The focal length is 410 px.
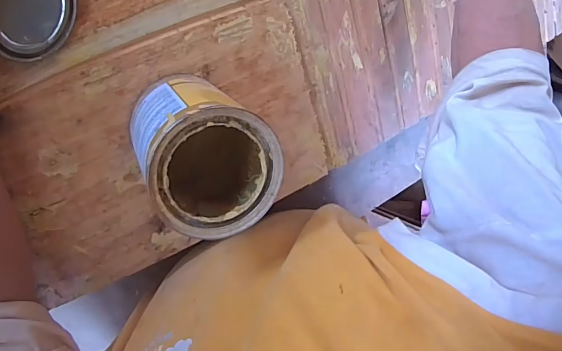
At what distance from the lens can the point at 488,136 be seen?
26.2 cm

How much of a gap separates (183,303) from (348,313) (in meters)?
0.152

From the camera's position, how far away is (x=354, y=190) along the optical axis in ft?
1.842

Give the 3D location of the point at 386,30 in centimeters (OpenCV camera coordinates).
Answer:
(10.3, -14.1, 37.5)

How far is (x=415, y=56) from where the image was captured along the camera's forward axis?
40.6 centimetres

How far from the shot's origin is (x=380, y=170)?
56.8cm

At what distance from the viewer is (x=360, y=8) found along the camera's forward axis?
353mm

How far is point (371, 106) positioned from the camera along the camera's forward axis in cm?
40.3

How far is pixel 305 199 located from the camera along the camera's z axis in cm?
51.8

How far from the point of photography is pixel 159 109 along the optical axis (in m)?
0.250

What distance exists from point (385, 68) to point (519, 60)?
141mm

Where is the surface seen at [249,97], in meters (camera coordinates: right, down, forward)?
(-0.026, -0.065, 0.341)

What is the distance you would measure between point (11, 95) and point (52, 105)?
34 millimetres

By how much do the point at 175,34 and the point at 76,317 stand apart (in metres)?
0.392

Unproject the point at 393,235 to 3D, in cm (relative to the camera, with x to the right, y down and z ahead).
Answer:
(8.1, 4.5, 29.3)

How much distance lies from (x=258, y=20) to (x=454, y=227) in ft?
0.720

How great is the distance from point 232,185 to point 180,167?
0.041 meters

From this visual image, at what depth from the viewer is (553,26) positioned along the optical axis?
1.665ft
